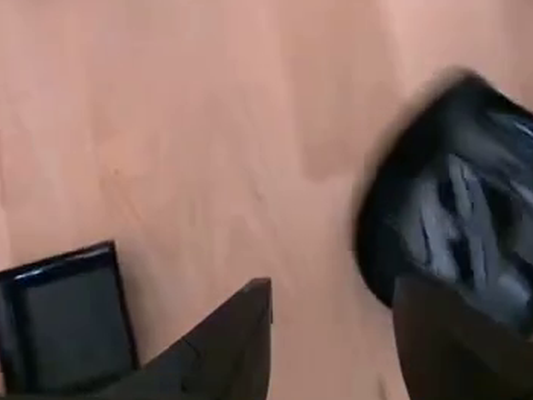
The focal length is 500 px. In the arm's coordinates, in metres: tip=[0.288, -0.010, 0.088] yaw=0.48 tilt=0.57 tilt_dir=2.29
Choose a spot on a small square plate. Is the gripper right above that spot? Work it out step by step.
Small square plate: pixel (64, 320)
Going straight down, the gripper lands at: (341, 302)
Error right in the image ~ -0.116 m
Error up in the image ~ -0.008 m
Image right, in the arm's axes = (cos(yaw), sin(yaw)) = (cos(0.48), sin(0.48)) = (0.887, 0.462)
Image up, in the arm's axes = (-sin(yaw), cos(yaw)) = (-0.462, 0.887)
Move = error right * image right + error up * image up = -0.116 * (0.887, 0.462) + (-0.008) * (-0.462, 0.887) = (-0.099, -0.061) m
Goal = tip + move = (0.288, -0.010) + (-0.099, -0.061) = (0.189, -0.071) m
Length of the move = sqrt((-0.099)**2 + (-0.061)**2) = 0.116 m
Lined up (within 0.02 m)? 0.116 >= 0.02, so no
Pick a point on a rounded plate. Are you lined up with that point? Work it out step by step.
Rounded plate: pixel (478, 224)
Going straight down, the gripper lands at: (341, 302)
Error right in the image ~ 0.052 m
Error up in the image ~ 0.029 m
Image right, in the arm's axes = (cos(yaw), sin(yaw)) = (cos(0.48), sin(0.48)) = (0.887, 0.462)
Image up, in the arm's axes = (-sin(yaw), cos(yaw)) = (-0.462, 0.887)
Move = error right * image right + error up * image up = 0.052 * (0.887, 0.462) + 0.029 * (-0.462, 0.887) = (0.033, 0.050) m
Goal = tip + move = (0.288, -0.010) + (0.033, 0.050) = (0.321, 0.040) m
Length of the move = sqrt(0.033**2 + 0.050**2) = 0.060 m
Lined up (within 0.02 m)? 0.060 >= 0.02, so no
